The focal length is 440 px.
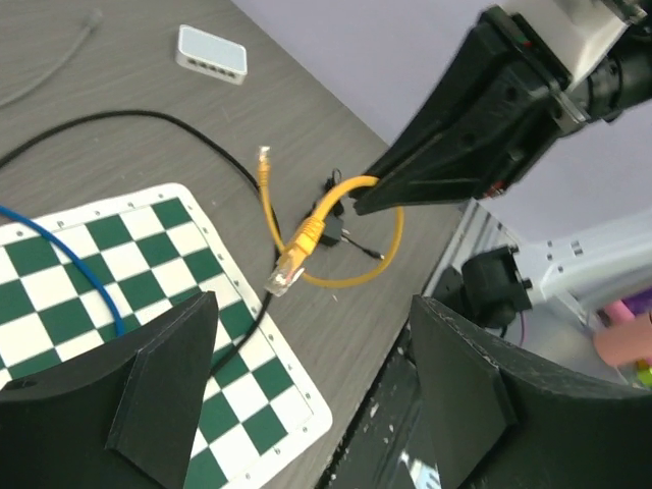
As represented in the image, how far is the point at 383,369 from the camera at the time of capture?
55.3 cm

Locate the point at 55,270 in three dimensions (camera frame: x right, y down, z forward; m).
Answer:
(-0.260, 0.025, 0.416)

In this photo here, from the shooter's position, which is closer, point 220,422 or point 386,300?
point 220,422

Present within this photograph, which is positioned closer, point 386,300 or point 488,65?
point 488,65

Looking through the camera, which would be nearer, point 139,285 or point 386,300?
point 139,285

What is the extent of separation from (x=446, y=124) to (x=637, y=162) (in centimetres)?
59.6

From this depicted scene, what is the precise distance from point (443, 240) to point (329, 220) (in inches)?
9.55

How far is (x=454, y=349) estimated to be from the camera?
0.097m

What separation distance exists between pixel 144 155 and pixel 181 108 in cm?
11.0

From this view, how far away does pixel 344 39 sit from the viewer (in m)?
0.778

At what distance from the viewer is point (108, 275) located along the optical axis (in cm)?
43.9

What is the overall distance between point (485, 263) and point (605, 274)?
0.127m

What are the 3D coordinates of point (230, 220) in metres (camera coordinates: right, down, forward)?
(-0.120, -0.030, 0.551)

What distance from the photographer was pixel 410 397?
1.782 feet

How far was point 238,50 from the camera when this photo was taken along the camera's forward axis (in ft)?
2.308

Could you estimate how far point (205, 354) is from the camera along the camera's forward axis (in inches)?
5.15

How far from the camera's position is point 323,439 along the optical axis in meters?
0.463
